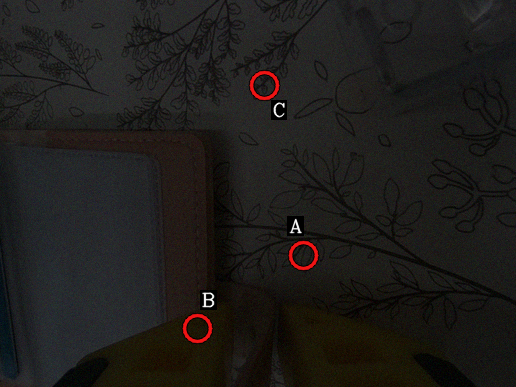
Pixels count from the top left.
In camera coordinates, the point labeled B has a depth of 76 millimeters.
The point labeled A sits 87 millimeters from the camera.
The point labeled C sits 83 millimeters from the camera.
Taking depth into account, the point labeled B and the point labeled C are 58 millimeters apart.
